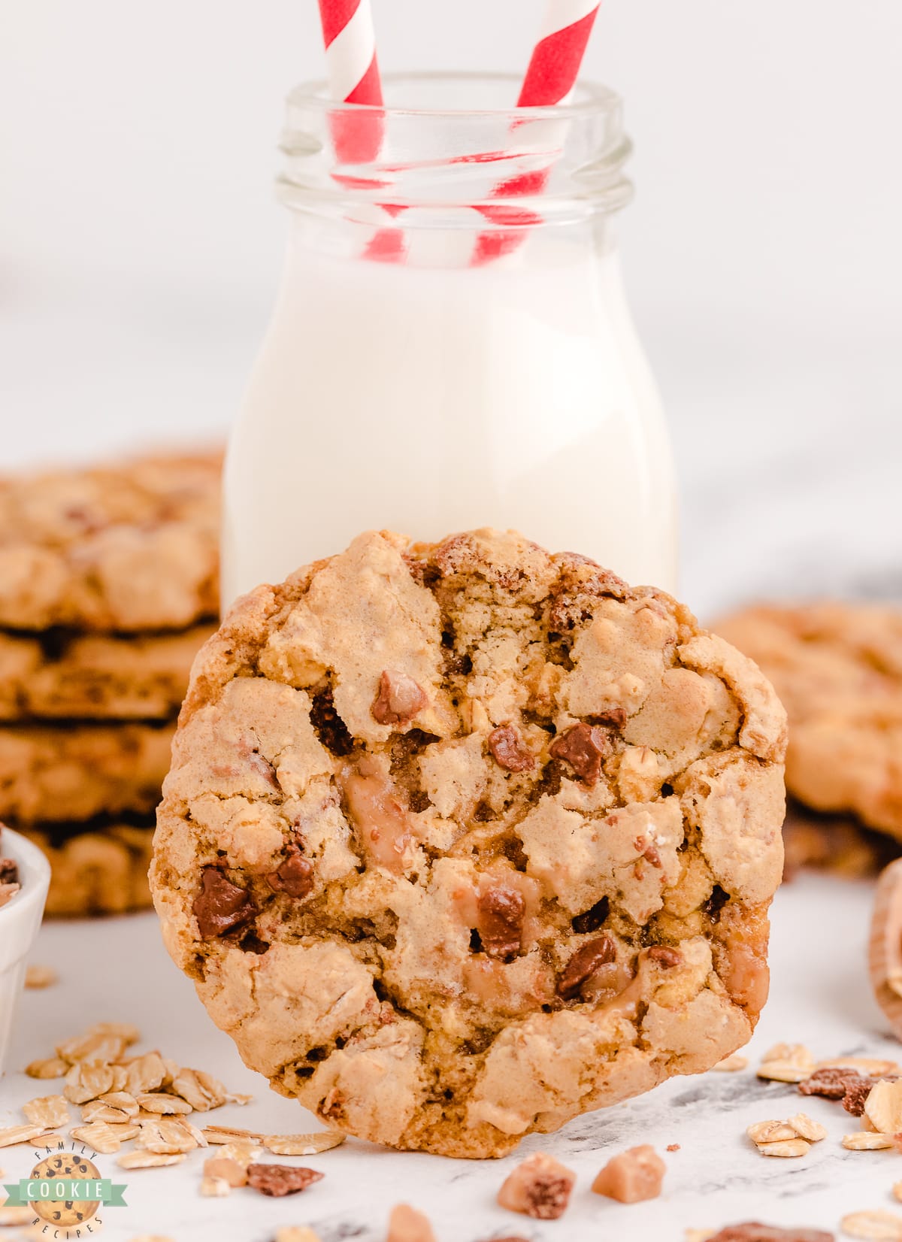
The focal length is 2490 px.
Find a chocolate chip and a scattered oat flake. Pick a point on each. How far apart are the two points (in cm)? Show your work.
Chocolate chip: pixel (281, 1179), depth: about 32.1 cm
Scattered oat flake: pixel (302, 1143), depth: about 33.2 cm
Offset in the image plane: about 0.3 cm
Depth offset = 33.2 - 32.1 = 1.1 cm
Straight-line distance = sqrt(offset in the image plane^2 + depth offset^2) = sqrt(0.3^2 + 1.1^2) = 1.1 cm
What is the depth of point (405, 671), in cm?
33.6
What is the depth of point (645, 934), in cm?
33.1
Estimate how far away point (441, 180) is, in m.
0.352
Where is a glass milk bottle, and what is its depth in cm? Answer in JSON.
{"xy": [450, 339], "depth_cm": 35.4}
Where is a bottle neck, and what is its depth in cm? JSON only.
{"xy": [452, 171], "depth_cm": 35.1}
